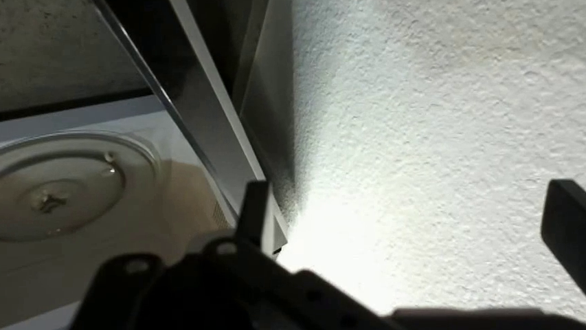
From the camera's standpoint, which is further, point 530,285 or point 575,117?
point 530,285

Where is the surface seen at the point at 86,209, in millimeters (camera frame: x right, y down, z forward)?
(-255, 55, 641)

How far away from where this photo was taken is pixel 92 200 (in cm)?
63.9

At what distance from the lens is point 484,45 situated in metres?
0.298

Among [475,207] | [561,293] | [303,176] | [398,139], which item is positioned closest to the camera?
[561,293]

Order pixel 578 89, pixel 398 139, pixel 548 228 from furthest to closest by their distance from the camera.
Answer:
1. pixel 398 139
2. pixel 578 89
3. pixel 548 228

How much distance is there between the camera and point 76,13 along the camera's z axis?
52.1 cm

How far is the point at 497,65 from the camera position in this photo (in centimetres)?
29.5

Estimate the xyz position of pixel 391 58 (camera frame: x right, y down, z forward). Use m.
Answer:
(0.075, -0.080, 0.375)

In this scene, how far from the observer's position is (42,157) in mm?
573

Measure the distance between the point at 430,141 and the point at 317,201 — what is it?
0.684 feet

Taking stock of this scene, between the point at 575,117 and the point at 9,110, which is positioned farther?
the point at 9,110

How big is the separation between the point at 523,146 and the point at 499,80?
42 millimetres

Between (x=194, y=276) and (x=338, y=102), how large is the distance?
1.170 ft

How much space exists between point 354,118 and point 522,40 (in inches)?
7.28

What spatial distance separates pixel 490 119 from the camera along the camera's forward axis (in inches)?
12.29

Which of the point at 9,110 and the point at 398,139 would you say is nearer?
the point at 398,139

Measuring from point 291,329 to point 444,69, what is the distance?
28.1cm

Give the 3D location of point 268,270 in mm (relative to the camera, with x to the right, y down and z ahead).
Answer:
(-5, 22, 106)

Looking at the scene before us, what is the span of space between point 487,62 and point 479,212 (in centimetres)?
10.7

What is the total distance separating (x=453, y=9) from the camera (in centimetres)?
31.0

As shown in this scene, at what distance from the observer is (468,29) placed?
0.305 meters

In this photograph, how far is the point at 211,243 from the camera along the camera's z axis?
4.66 inches
